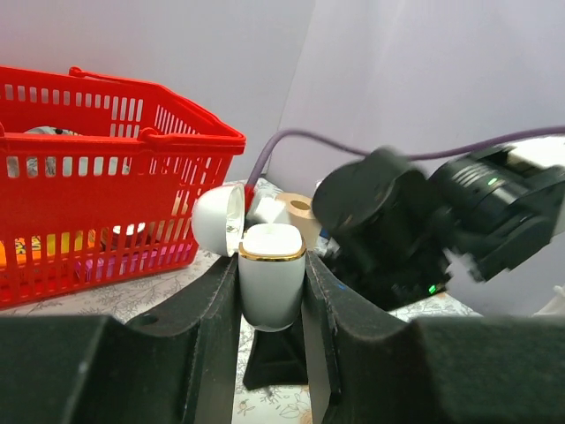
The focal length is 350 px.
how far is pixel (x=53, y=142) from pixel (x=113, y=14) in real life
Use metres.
About 0.40 metres apart.
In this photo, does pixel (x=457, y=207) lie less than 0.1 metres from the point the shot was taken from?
No.
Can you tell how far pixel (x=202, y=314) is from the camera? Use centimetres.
About 8 centimetres.
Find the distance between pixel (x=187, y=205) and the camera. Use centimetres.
51 centimetres.
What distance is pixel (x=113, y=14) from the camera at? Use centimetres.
61 centimetres, roughly.
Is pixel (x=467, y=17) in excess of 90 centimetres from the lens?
No.
